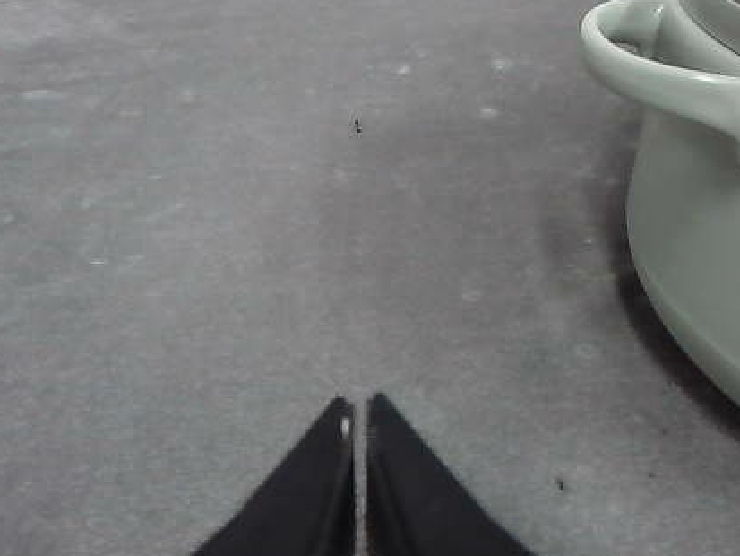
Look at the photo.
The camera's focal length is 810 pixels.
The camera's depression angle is 37 degrees.
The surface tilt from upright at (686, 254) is 1 degree.
